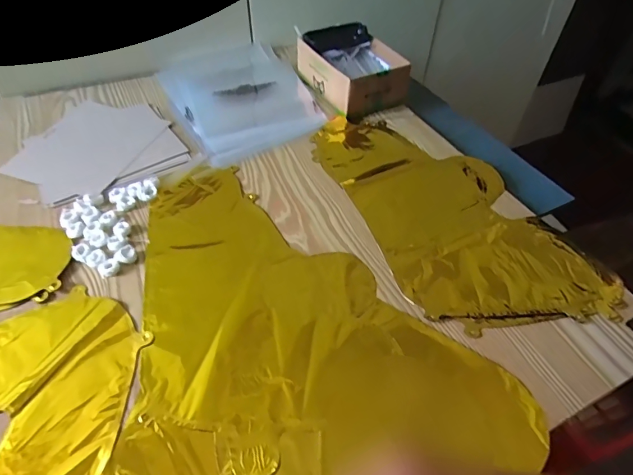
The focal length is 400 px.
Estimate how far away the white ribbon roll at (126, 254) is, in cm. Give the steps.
Edges: (113, 255), (137, 255)
True span parallel to the image plane: about 2.7 cm
Span in the image = 137 - 113 = 24 px
Depth = focal length * true span / span in the image = 400 * 2.7 / 24 = 45.0 cm
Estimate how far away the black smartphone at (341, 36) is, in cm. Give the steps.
Edges: (303, 41), (367, 27)
True span parallel to the image plane: about 11.5 cm
Span in the image = sqrt((367 - 303)^2 + (41 - 27)^2) = 66 px
Depth = focal length * true span / span in the image = 400 * 11.5 / 66 = 69.7 cm
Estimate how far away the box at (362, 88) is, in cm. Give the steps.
Edges: (297, 69), (410, 69)
True span parallel to the image plane: about 20.4 cm
Span in the image = 410 - 297 = 113 px
Depth = focal length * true span / span in the image = 400 * 20.4 / 113 = 72.2 cm
